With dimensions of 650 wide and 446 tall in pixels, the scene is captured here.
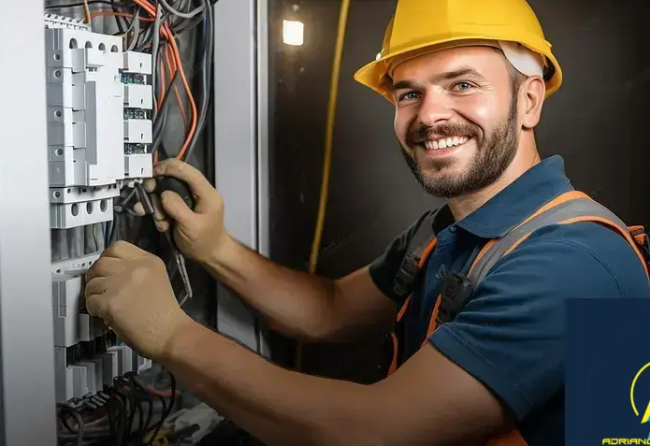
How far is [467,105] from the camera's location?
1.20m

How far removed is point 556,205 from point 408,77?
1.14 feet

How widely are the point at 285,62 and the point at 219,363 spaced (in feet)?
2.33

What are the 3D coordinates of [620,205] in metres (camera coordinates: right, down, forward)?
(0.65, -0.04, 1.55)

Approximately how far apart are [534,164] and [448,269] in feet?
0.87

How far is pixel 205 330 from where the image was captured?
1.05 meters

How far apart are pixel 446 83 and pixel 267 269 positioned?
0.51 metres

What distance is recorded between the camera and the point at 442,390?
94 cm

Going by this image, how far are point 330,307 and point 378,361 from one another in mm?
271

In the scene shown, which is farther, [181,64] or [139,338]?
[181,64]

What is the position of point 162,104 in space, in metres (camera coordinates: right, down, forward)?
(-0.29, -0.21, 1.28)

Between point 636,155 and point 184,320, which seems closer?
point 184,320

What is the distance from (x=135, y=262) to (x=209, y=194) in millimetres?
308

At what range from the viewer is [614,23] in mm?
1520

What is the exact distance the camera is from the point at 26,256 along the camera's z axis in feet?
2.81

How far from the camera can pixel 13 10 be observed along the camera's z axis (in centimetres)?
83

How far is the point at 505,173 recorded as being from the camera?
125cm

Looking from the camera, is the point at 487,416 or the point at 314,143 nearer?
the point at 487,416

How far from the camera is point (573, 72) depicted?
61.0 inches

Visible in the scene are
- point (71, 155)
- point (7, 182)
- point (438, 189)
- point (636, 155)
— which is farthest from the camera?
point (636, 155)

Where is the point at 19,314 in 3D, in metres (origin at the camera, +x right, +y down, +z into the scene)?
(-0.36, 0.11, 0.85)

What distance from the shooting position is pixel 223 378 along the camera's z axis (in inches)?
39.7

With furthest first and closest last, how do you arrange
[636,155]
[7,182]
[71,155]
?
[636,155], [71,155], [7,182]
